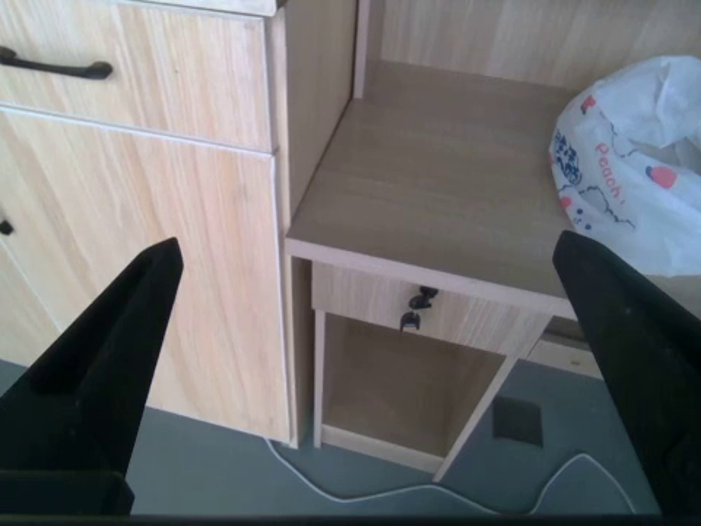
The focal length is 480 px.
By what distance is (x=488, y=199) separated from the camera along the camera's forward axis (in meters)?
0.636

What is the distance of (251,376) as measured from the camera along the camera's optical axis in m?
0.852

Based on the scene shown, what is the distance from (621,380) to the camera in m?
0.102

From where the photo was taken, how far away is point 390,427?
103.0 cm

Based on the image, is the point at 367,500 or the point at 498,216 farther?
the point at 367,500

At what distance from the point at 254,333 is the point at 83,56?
0.440m

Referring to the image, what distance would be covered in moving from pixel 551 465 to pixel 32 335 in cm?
120.6

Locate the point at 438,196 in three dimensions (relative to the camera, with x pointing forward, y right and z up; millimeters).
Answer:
(632, 111, 84)

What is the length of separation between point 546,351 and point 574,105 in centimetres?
31.6

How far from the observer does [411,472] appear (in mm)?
1102

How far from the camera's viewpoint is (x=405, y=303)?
60.7 centimetres

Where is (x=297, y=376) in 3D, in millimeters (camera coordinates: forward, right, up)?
(843, -96, -201)

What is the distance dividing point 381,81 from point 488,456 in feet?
2.842

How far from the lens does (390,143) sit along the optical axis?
27.47 inches

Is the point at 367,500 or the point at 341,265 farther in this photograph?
the point at 367,500

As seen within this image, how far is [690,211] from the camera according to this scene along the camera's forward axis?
0.521 m

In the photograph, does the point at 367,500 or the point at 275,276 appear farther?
the point at 367,500
